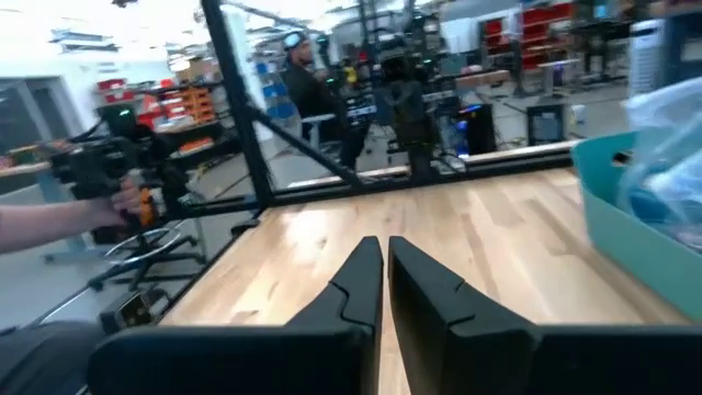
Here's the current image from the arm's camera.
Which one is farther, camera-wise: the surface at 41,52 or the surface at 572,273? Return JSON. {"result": "surface at 41,52"}
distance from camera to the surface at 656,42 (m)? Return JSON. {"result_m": 2.28}
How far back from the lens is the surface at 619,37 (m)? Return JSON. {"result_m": 4.72}
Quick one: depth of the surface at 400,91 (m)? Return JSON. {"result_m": 0.57}
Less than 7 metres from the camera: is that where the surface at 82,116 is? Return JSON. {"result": true}
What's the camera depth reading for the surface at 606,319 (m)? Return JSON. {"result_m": 0.32}
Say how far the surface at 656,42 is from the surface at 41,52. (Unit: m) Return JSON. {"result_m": 5.95}
